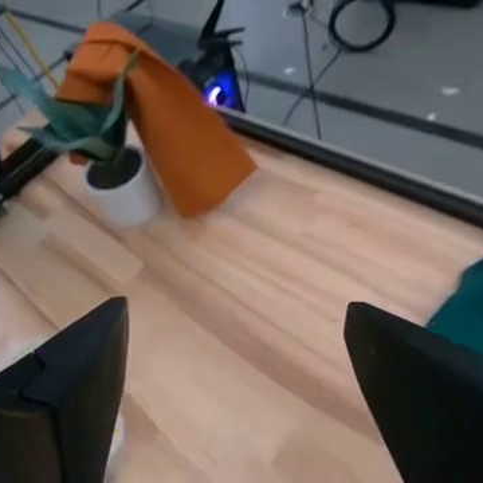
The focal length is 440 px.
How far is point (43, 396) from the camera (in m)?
0.061
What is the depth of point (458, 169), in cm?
155.2
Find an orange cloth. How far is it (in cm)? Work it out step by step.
Location: (203, 163)
Edges: (79, 47), (231, 191)
Size in the image = sqrt((231 - 79)^2 + (191 - 47)^2) = 209 px
True size ≈ 25.1 cm
Distance = focal length * true size / size in the image = 440 * 25.1 / 209 = 52.8 cm
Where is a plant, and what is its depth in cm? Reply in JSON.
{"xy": [83, 129], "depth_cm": 52.0}
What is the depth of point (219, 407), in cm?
44.7
